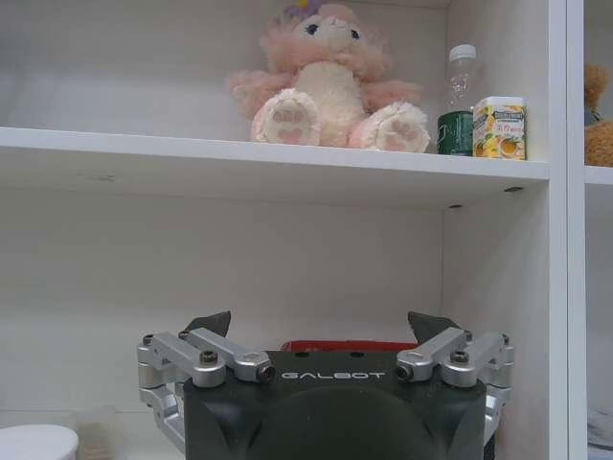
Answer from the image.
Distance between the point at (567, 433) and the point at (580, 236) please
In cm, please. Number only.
18.9

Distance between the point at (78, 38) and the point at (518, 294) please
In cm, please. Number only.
71.6

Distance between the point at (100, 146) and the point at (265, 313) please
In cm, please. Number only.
33.4

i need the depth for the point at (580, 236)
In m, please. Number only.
0.368

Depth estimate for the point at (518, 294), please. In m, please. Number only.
0.407

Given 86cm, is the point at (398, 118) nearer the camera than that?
yes

